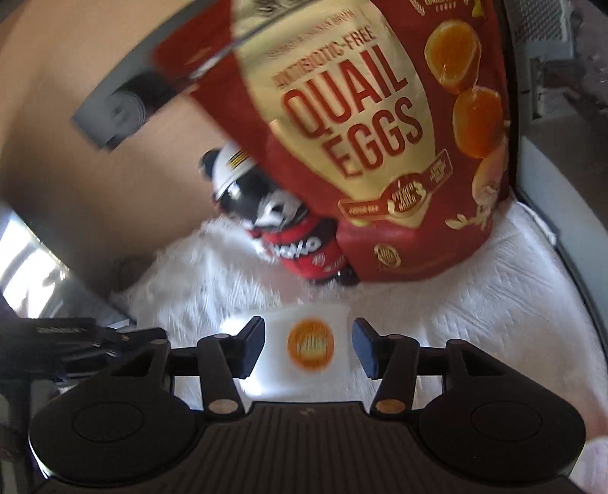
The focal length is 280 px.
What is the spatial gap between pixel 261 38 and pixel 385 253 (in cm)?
24.1

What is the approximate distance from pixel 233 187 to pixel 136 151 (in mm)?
208

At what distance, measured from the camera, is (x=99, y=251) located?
0.466 m

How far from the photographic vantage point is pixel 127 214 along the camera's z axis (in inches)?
16.00

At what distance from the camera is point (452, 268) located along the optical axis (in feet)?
1.085

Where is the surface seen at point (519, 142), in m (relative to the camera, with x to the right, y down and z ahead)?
(0.254, -0.136, 0.252)

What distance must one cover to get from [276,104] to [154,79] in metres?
0.192

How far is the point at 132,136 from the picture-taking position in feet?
0.994

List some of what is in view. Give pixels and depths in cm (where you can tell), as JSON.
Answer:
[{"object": "red quail-egg bag", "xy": [380, 152], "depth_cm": 20.1}, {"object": "dark screen", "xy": [23, 258]}, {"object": "white bowl", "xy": [304, 319]}]

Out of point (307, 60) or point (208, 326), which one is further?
point (208, 326)

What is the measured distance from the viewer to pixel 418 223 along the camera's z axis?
0.254 meters

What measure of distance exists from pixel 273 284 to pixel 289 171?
0.765ft

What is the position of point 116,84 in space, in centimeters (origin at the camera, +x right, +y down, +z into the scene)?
(-22.8, -20.3, 23.4)

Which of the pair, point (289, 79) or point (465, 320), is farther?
point (465, 320)

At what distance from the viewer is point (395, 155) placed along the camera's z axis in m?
0.204

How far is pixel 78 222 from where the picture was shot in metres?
0.397

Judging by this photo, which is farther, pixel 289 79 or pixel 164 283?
pixel 164 283

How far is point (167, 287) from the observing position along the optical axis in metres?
0.458
